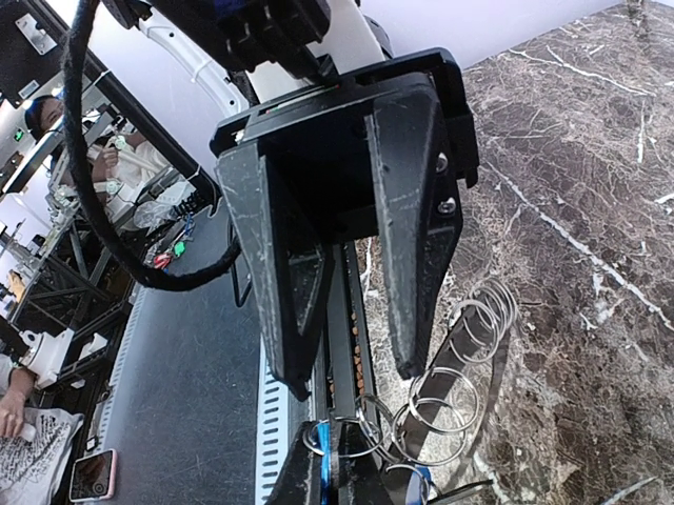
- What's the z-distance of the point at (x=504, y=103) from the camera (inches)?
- approx. 16.6 inches
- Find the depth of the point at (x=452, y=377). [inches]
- approx. 10.1 inches
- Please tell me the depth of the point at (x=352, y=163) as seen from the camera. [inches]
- approx. 5.0 inches
